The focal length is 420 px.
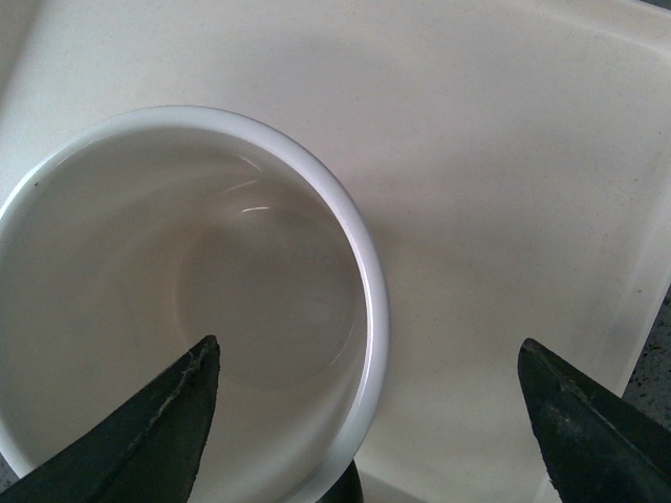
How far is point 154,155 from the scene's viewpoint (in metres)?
0.104

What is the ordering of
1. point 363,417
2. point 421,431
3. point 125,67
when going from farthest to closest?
point 125,67 > point 421,431 > point 363,417

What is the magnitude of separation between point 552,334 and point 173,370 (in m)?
0.139

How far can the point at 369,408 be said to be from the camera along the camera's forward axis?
0.271ft

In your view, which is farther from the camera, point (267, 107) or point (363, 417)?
point (267, 107)

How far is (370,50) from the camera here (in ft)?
0.570

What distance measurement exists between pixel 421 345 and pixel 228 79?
0.137 meters

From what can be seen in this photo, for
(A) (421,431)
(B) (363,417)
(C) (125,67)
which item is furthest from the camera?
(C) (125,67)

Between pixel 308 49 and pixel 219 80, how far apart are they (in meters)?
0.040

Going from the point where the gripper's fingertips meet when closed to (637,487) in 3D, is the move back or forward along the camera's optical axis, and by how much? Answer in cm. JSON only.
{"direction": "back", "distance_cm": 3.4}

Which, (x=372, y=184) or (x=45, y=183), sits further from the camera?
(x=372, y=184)

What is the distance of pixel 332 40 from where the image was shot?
17.5 centimetres

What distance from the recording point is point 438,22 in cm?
17.2

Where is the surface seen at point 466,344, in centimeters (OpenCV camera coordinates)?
(5.1, 3.4, 16.3)

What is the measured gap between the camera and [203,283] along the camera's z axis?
0.560 feet

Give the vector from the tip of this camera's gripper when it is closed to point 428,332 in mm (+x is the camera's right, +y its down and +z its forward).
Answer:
(28, 7, 64)

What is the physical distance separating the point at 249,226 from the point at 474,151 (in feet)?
0.316

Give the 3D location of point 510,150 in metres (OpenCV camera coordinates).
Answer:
(0.070, -0.043, 0.166)

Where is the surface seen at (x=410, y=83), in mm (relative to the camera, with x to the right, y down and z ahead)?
(31, -71, 171)

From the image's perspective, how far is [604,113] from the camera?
164mm

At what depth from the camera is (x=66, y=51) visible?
0.185m

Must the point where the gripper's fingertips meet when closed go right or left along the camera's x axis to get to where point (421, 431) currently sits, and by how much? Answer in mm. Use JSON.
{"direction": "right", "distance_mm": 26}

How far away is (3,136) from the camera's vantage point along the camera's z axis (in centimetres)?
18.5

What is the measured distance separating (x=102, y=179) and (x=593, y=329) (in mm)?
174

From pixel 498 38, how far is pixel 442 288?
0.105 meters

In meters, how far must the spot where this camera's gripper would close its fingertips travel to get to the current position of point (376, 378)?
0.018

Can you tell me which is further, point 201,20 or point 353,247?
point 201,20
